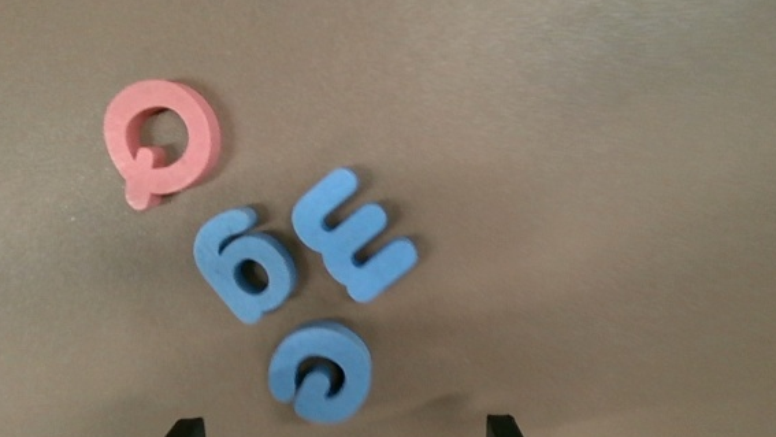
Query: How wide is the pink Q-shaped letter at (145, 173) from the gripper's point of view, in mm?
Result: 33 mm
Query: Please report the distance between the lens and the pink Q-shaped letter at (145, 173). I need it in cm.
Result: 15.5 cm
